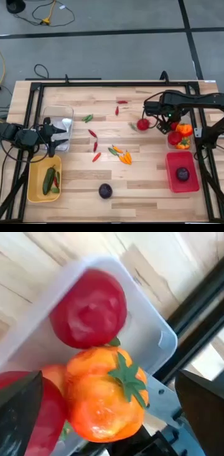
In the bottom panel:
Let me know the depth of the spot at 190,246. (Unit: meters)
0.240 m
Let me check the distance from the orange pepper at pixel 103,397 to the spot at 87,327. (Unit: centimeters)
5.1 cm
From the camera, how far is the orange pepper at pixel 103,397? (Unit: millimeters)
140 mm
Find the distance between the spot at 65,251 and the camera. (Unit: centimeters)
18.2 cm
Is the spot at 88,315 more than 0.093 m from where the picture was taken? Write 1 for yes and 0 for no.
1
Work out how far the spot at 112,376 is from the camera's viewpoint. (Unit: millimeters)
146 mm
